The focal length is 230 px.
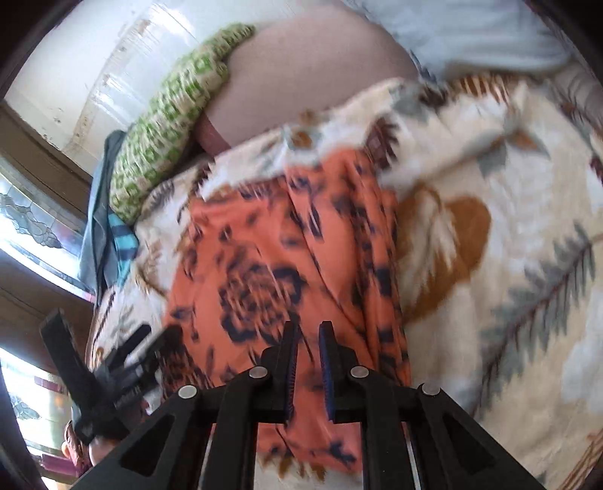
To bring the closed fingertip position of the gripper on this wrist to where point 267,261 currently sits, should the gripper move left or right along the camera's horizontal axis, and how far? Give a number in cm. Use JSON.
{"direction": "left", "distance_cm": 3.2}

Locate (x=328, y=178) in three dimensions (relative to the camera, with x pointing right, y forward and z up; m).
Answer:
(0.018, 0.177, 0.070)

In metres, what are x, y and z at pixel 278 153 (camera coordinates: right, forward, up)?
(-0.042, 0.326, 0.173)

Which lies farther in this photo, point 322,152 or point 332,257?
point 322,152

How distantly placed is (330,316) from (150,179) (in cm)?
58.0

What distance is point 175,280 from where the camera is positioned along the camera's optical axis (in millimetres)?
229

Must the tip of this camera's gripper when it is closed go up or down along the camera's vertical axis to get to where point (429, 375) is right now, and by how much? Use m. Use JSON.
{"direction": "down", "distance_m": 0.035}

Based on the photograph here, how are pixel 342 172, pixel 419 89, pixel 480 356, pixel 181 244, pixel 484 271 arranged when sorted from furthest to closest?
pixel 181 244
pixel 419 89
pixel 342 172
pixel 484 271
pixel 480 356

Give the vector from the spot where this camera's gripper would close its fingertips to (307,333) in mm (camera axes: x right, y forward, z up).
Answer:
(0, 12, -6)

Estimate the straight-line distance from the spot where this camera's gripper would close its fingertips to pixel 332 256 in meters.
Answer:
0.053

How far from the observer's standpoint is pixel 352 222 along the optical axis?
16.2cm

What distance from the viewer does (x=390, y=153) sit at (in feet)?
0.718

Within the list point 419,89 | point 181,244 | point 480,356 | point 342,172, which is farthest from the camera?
point 181,244

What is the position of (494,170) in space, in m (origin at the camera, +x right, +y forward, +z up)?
(0.189, 0.158, 0.095)

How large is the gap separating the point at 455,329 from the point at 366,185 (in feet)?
0.421

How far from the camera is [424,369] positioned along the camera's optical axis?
128 millimetres

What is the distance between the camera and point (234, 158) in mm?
400

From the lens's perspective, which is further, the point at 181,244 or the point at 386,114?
the point at 181,244

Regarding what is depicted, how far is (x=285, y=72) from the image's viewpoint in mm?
331

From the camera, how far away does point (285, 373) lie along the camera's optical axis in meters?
0.081

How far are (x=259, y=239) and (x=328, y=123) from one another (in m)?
0.241

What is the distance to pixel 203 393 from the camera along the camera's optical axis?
0.068 m

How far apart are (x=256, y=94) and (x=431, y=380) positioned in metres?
0.525

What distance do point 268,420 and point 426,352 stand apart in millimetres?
116

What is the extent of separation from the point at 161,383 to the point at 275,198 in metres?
0.214

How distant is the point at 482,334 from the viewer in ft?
0.394

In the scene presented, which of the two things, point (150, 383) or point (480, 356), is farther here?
point (150, 383)
